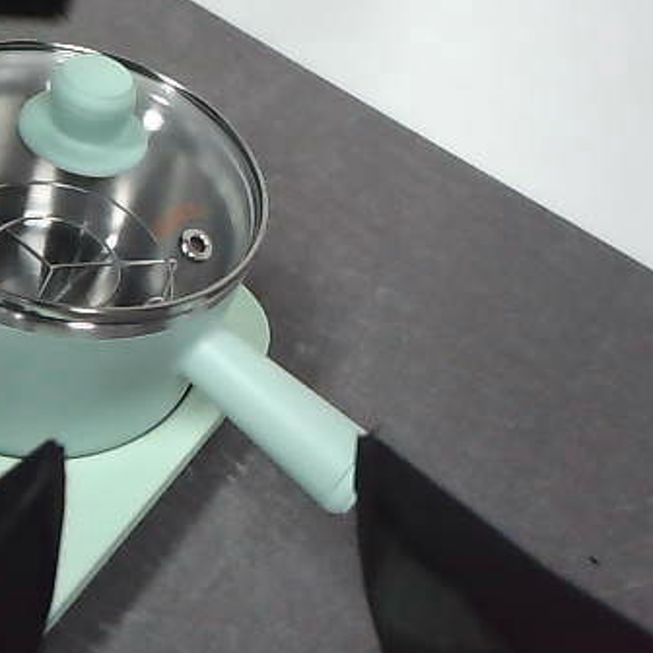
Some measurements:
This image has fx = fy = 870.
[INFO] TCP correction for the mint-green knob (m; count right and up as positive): -0.05, +0.00
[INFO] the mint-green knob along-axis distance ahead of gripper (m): 0.21
